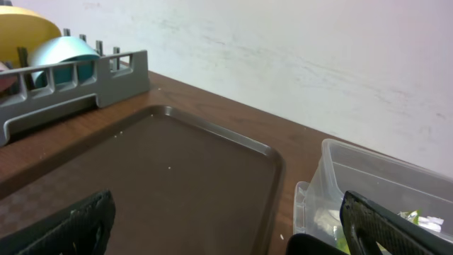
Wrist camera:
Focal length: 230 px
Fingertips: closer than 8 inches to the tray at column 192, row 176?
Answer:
nope
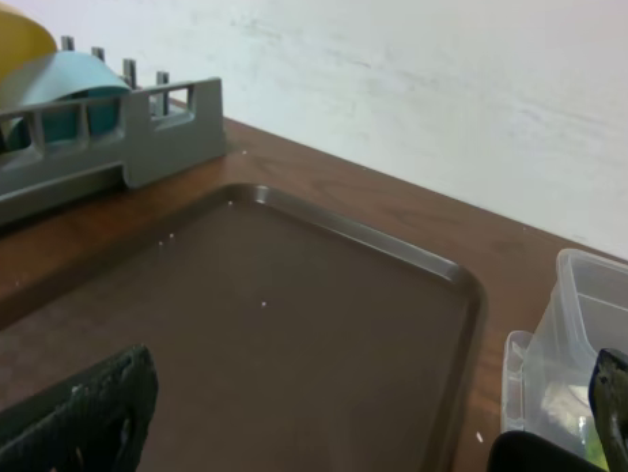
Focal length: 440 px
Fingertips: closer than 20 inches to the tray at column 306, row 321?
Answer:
yep
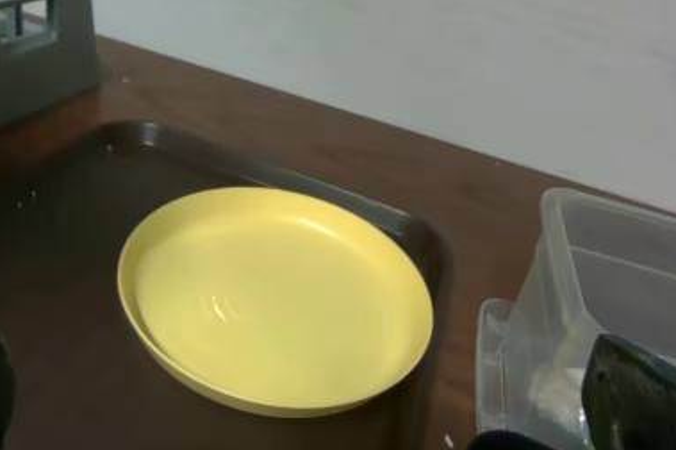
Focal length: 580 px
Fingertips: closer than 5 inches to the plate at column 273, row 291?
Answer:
nope
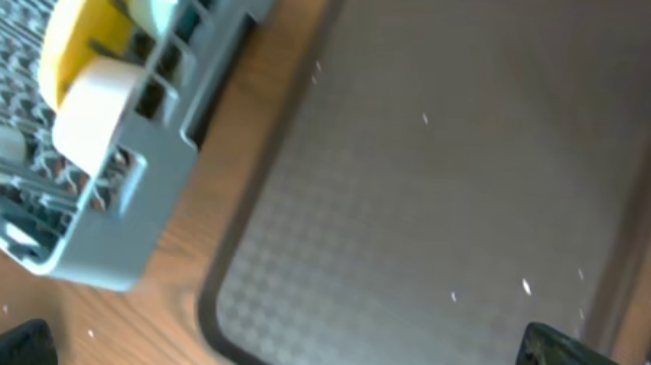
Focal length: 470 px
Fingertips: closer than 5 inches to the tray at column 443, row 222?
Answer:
nope
